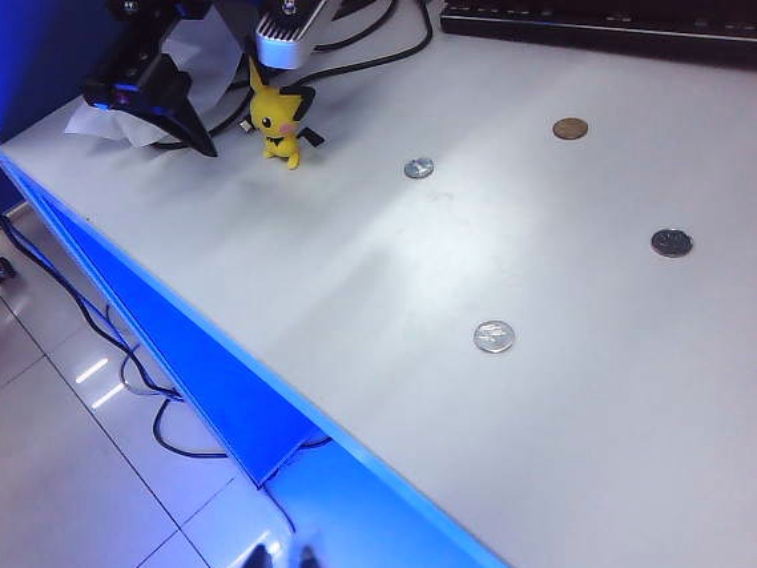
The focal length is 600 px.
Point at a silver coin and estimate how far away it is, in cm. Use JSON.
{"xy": [495, 335], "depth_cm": 29.3}
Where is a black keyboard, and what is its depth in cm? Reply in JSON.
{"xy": [687, 29], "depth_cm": 37.5}
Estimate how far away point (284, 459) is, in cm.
109.4
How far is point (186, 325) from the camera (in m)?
0.754
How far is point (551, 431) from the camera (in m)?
0.258
